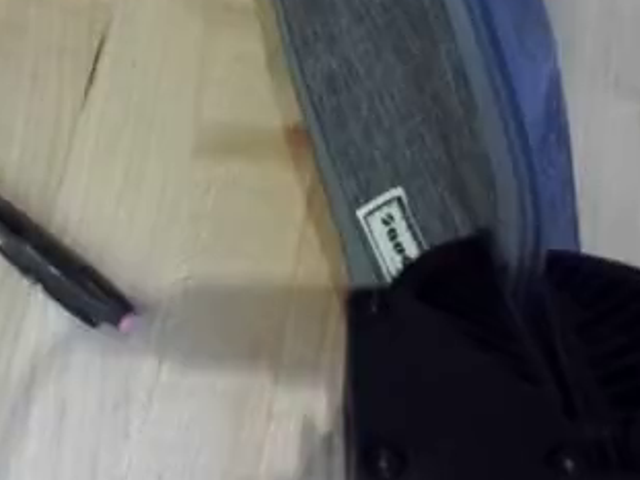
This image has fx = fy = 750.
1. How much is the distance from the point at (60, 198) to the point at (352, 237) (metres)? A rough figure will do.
0.11 metres.
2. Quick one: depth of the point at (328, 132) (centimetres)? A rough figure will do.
24 centimetres.
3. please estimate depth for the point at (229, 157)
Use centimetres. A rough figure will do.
28 centimetres.
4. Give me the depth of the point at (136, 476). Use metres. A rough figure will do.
0.26 metres.
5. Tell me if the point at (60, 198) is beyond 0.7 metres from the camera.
No.
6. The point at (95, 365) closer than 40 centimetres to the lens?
Yes.
